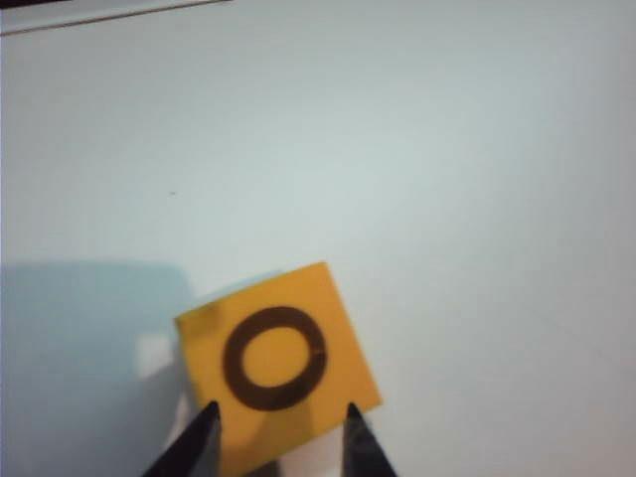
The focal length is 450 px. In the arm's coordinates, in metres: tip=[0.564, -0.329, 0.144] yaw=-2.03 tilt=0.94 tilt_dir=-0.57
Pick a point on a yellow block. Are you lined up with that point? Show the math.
Yellow block: at (272, 352)
Going straight down, the gripper lands at: (272, 426)
Offset right in the picture ≈ -0.002 m
Offset up in the picture ≈ 0.019 m
Picture right, in the arm's axes = (cos(yaw), sin(yaw)) = (cos(-2.03), sin(-2.03)) = (-0.443, -0.896)
Picture up, in the arm's axes = (-sin(yaw), cos(yaw)) = (0.896, -0.443)
Move = offset right × picture right + offset up × picture up = -0.002 × (-0.443, -0.896) + 0.019 × (0.896, -0.443) = (0.018, -0.007) m
Goal = tip + move = (0.564, -0.329) + (0.018, -0.007) = (0.582, -0.336) m
Distance to move = √(0.018² + (-0.007)²) = 0.019 m
Lined up (within 0.02 m)? 0.019 < 0.02, so yes
